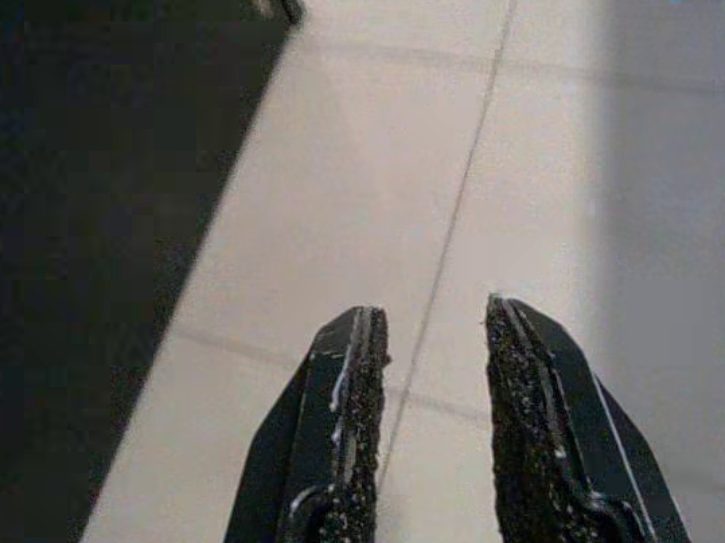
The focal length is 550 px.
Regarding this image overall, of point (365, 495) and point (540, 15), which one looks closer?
point (365, 495)

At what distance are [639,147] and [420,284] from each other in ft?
1.25

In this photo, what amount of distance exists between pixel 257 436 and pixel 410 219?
75.2cm

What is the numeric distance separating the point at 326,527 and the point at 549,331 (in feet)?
0.16

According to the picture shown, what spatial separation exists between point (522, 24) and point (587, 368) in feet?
3.00

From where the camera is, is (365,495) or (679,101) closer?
(365,495)

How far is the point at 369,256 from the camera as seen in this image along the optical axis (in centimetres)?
81.5

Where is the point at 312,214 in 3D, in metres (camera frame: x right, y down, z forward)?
(-0.079, -0.090, 0.849)

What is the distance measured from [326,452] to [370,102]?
0.86m

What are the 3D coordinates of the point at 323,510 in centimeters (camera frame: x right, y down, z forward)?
(-0.5, 2.9, 6.7)

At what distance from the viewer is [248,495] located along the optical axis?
0.07m

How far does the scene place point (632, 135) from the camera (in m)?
0.79

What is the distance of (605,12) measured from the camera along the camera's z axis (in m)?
0.85

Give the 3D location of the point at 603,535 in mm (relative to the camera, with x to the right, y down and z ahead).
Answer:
(28, 31, 64)

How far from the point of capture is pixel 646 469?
0.07 metres

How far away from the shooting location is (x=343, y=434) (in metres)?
0.07

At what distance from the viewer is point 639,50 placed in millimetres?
822

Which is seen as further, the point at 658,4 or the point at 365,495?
the point at 658,4

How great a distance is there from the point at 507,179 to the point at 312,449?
784mm

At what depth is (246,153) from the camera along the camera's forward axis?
89.5 cm

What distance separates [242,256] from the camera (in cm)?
85.4
